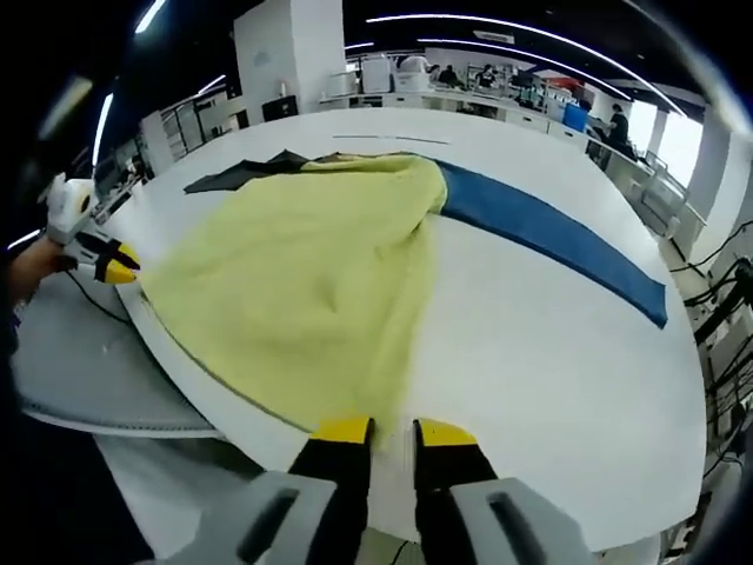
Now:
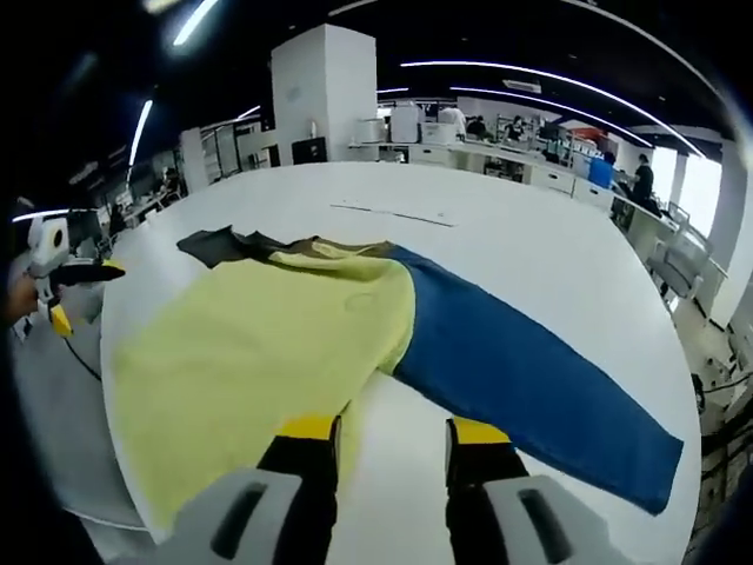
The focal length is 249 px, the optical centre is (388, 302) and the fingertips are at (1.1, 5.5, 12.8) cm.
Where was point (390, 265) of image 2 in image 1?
[414, 158]
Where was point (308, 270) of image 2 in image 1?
[342, 170]
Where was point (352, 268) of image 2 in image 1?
[382, 164]
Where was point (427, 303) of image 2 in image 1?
[450, 178]
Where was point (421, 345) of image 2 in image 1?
[456, 200]
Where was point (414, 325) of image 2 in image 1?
[447, 188]
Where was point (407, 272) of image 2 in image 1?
[430, 161]
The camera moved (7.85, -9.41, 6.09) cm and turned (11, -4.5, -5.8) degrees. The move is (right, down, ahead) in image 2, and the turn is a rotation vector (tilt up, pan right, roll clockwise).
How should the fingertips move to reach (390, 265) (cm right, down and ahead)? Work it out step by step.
Same point in image 1: (414, 158)
Lens distortion: too large to triangulate
Depth by eye ≈ 28.0 cm
Right of the camera = (x − centre x) × depth / focal length = (390 − 388) × 28.0 / 249 = 0.2 cm
Down from the camera = (y − centre y) × depth / focal length = (265 − 302) × 28.0 / 249 = -4.2 cm
Offset = (right, down, depth) − fingertips = (0.2, -4.2, 28.0) − (1.1, 5.5, 12.8) = (-0.9, -9.7, 15.2) cm
Would the fingertips close on that exact spot? no
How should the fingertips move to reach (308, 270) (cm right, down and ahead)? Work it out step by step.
Same point in image 1: (342, 170)
Lens distortion: noticeable, but triangulation still works here
With the camera's turn undone = (342, 170) rotated by (-11, 4.5, 5.8) degrees = (375, 224)
Shift in x = 375 − 308 = 67 px
Pixels from centre = 375 − 388 = -13 px
Depth = (focal length × move right − pixels from centre × move ahead) / shift = (249 × 7.85 − (-13) × 6.09) / 67 = (1954.65 − (-79.17)) / 67 = 2033.82 / 67 = 30.4 cm
Right of the camera ≈ -10.1 cm
Down from the camera ≈ -4.1 cm
Offset = (right, down, depth) − fingertips = (-10.1, -4.1, 30.4) − (1.1, 5.5, 12.8) = (-11.2, -9.6, 17.6) cm
Would the fingertips close on that exact spot? no
